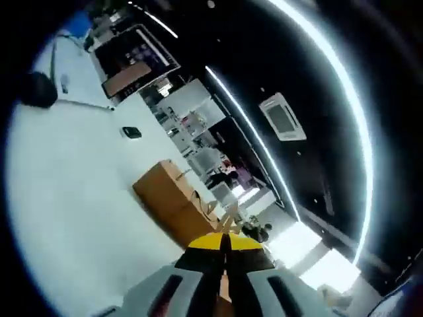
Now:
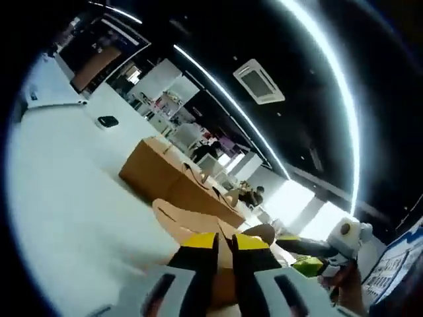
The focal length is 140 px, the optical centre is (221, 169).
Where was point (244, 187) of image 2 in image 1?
[253, 222]
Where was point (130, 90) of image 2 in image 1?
[159, 102]
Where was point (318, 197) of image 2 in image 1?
[324, 242]
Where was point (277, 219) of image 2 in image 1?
[278, 259]
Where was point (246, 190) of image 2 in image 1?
[254, 225]
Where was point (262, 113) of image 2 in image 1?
[283, 150]
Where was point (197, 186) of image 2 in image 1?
[202, 216]
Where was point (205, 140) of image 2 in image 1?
[224, 167]
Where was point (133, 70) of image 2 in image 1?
[165, 82]
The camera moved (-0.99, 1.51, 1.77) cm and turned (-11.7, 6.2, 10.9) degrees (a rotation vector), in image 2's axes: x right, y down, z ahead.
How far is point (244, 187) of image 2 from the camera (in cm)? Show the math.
In image 1: (253, 222)
Lens distortion: small
Corrected for the turn = (253, 222) rotated by (11.7, -6.2, -10.9) degrees = (242, 186)
Disparity in x = 242 - 244 = -2 px, too small to triangulate
Depth ≈ 427.8 cm
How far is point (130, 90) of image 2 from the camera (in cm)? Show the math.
In image 1: (159, 102)
Lens distortion: too large to triangulate
Depth ≈ 361.3 cm
